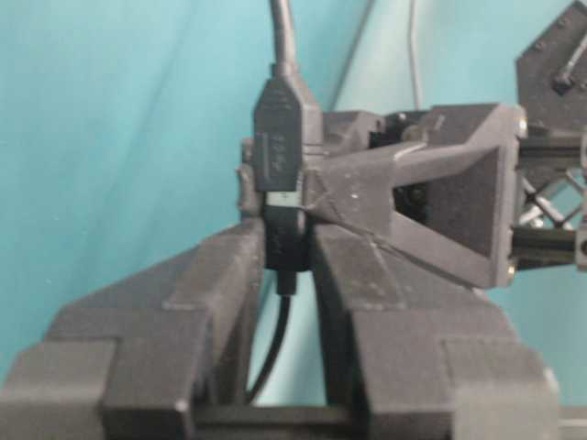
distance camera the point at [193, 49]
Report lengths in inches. 13.2 in.
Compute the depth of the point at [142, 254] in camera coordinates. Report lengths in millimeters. 339 mm.
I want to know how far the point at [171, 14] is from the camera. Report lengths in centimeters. 31.3 cm.
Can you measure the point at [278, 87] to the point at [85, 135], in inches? 6.3 in.
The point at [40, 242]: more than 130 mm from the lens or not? Yep.
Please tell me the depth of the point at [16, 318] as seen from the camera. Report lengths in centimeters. 26.5 cm.
